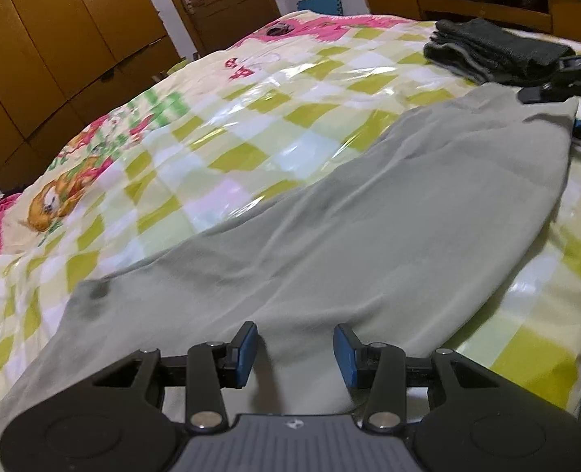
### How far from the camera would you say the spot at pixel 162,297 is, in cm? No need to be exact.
21 centimetres.

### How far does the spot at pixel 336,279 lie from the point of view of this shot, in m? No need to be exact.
0.18 metres.

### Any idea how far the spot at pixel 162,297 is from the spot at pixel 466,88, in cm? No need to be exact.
40 centimetres.

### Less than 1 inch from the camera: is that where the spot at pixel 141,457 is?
No.

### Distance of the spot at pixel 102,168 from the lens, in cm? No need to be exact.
50 centimetres.

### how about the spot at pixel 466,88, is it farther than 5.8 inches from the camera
Yes.

